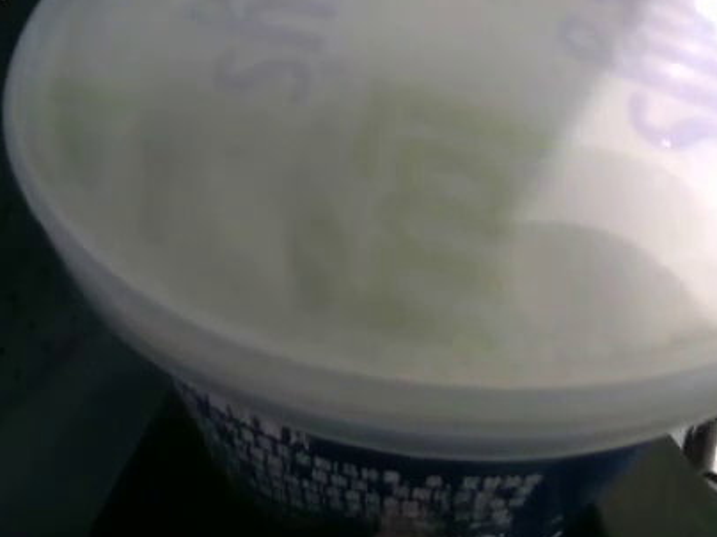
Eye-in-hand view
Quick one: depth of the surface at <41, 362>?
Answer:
roughly 37.8 centimetres
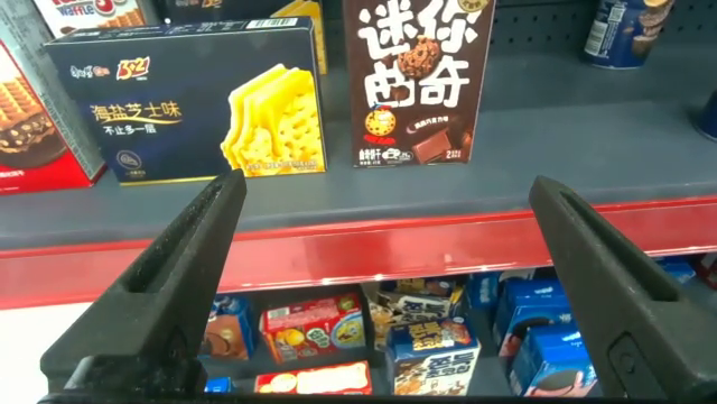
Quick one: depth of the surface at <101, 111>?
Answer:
roughly 24.3 centimetres
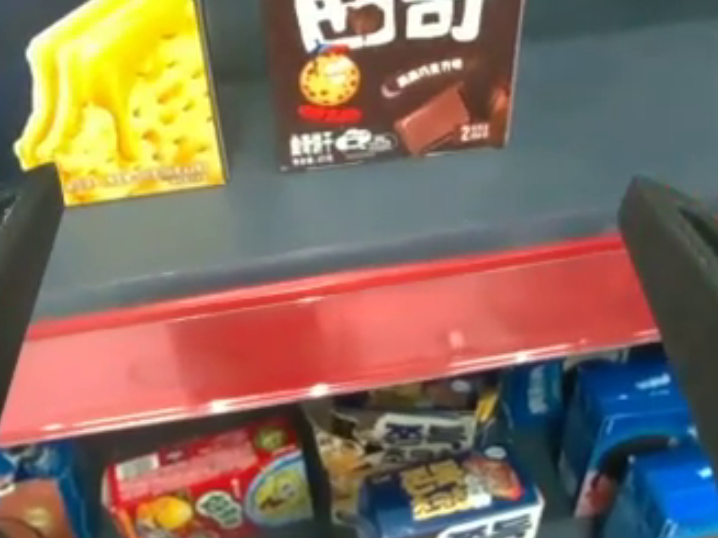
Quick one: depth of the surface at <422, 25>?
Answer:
roughly 24.6 centimetres
